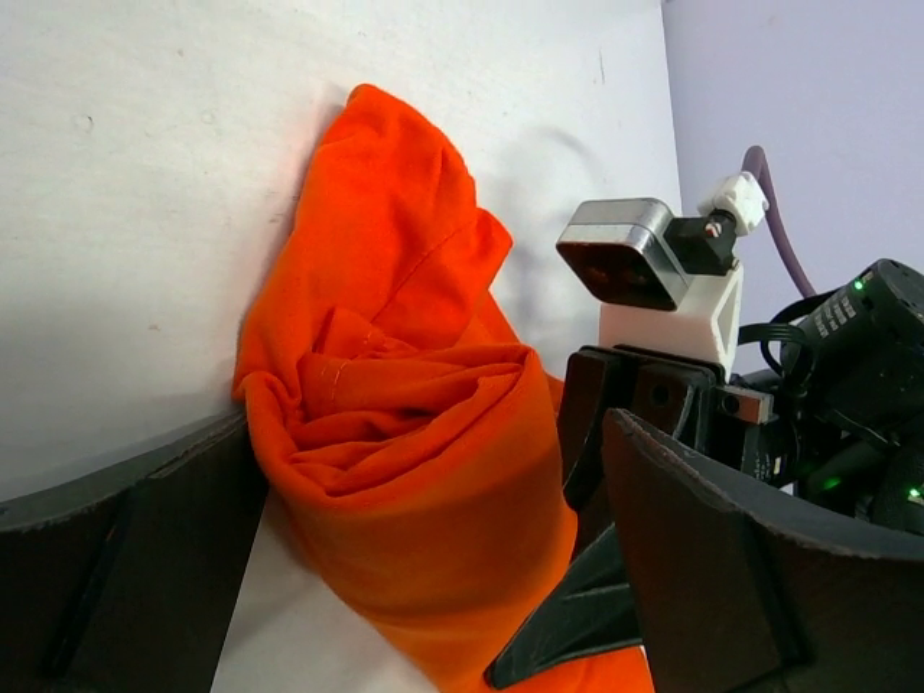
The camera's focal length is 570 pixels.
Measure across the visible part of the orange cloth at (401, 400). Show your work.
Real size: about 15.7 cm
Opposite edges: (316, 152), (490, 659)
Apparent size = sqrt((490 - 316)^2 + (659 - 152)^2) = 536 px
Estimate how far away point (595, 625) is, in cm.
20.4
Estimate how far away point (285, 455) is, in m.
0.131
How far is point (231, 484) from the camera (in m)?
0.121
